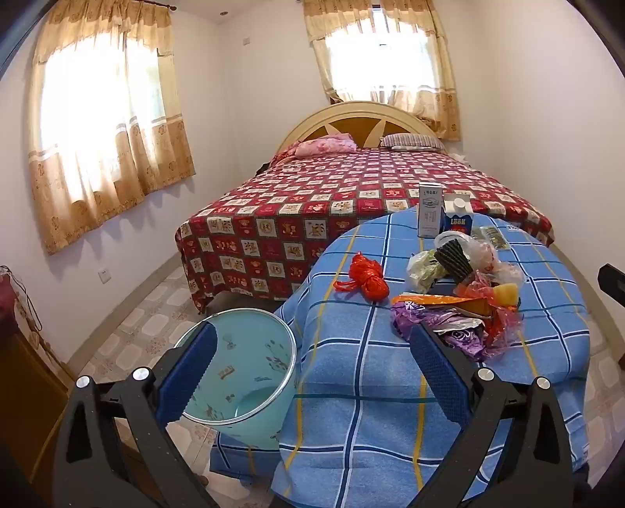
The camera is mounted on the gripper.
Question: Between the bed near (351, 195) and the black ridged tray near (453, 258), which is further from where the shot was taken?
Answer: The bed is farther.

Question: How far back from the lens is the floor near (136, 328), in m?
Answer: 1.255m or so.

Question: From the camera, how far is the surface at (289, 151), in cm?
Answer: I'd estimate 230.9cm.

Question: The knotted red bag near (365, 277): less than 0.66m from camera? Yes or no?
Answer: Yes.

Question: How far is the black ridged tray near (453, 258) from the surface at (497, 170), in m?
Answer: Around 2.851m, point to point.

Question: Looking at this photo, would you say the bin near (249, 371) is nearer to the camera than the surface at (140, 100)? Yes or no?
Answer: Yes.

